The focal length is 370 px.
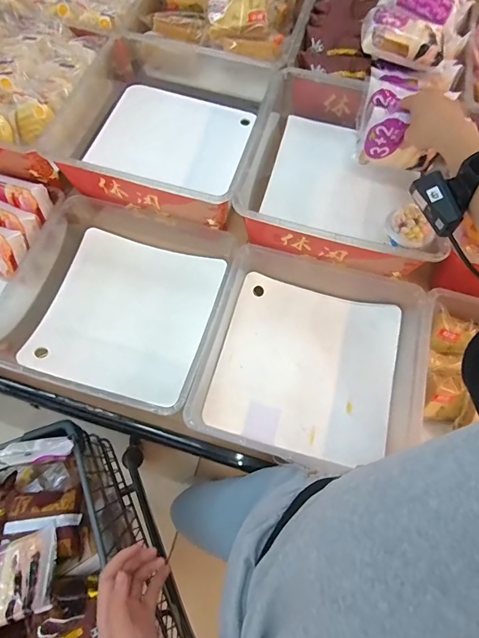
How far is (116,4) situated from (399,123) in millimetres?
566

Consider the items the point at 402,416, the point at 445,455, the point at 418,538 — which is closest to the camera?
the point at 418,538

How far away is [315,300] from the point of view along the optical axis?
0.63 m

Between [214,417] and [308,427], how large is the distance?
0.14 meters

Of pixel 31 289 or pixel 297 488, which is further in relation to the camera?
pixel 31 289

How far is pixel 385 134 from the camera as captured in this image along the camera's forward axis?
1.763 feet

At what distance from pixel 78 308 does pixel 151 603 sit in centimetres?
43.8

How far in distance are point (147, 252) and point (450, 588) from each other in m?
0.61

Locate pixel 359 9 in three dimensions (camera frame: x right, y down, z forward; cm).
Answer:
(21.8, -56.0, 67.4)

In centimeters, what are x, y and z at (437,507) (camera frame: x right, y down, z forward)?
(9.7, 9.2, 18.2)

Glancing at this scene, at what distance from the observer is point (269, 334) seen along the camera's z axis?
615 millimetres

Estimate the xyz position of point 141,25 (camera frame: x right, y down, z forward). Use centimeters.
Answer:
(-18.1, -54.1, 68.7)

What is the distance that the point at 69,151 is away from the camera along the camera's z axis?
2.063 feet

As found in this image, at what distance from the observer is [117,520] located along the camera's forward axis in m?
0.67

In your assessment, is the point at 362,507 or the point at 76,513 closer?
the point at 362,507

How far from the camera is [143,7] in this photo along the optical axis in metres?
0.70

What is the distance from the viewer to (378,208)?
630 millimetres

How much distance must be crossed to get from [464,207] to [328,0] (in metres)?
0.55

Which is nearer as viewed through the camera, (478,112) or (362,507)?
(362,507)

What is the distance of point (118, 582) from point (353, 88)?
2.460 feet

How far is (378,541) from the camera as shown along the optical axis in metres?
0.19

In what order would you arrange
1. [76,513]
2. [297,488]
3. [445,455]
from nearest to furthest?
[445,455] → [297,488] → [76,513]

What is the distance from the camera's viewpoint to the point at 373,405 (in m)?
0.56
